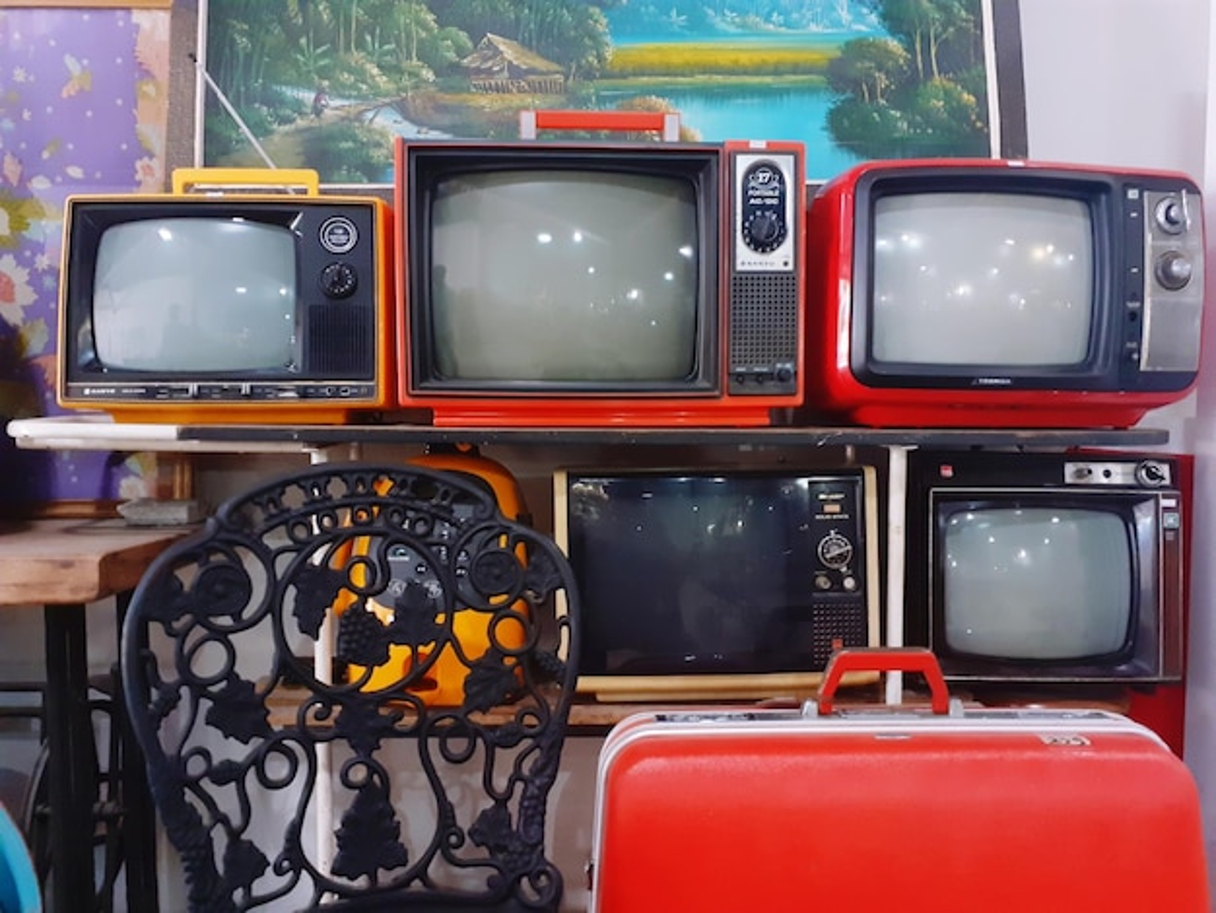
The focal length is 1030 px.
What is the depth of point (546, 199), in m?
1.249
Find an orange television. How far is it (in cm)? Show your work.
Location: (228, 302)
Edges: (61, 305), (387, 298)
Size in pixels = √((387 − 61)² + (305 − 298)²) = 326 px
True size ≈ 39.4 cm
Distance = focal length × true size ÷ size in pixels = 1030 × 39.4 ÷ 326 = 124.5 cm
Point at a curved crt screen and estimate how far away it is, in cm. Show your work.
Location: (566, 278)
Edges: (430, 274), (700, 280)
Size in pixels = √((700 − 430)² + (280 − 274)²) = 270 px
True size ≈ 32.8 cm
Distance = focal length × true size ÷ size in pixels = 1030 × 32.8 ÷ 270 = 125.1 cm
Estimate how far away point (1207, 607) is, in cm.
141.8
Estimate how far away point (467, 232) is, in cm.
124.5
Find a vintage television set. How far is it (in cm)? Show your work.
Location: (601, 280)
Edges: (399, 280), (803, 284)
Size in pixels = √((803 − 399)² + (284 − 280)²) = 404 px
True size ≈ 48.7 cm
Distance = focal length × true size ÷ size in pixels = 1030 × 48.7 ÷ 404 = 124.2 cm
